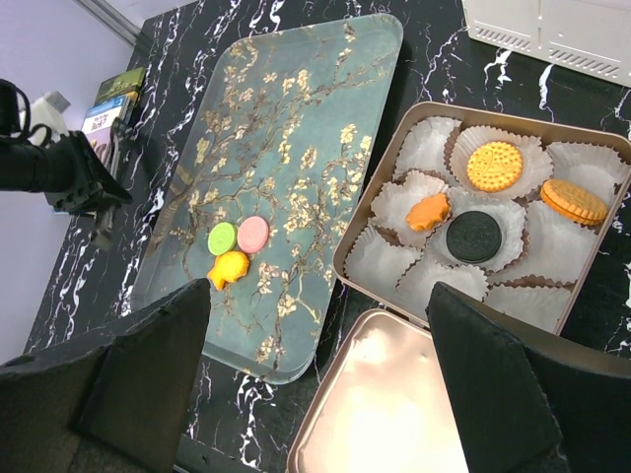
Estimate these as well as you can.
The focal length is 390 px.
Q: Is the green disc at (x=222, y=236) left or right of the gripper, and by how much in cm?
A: From here, 11.9 centimetres to the left.
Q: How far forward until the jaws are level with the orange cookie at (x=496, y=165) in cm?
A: 19.3 centimetres more.
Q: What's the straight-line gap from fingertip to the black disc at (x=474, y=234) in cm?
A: Around 23.5 centimetres, I'd say.
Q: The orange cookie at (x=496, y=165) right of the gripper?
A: Yep.
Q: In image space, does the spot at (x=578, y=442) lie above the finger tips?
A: Nope.
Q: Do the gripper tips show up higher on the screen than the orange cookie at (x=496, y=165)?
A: Nope.
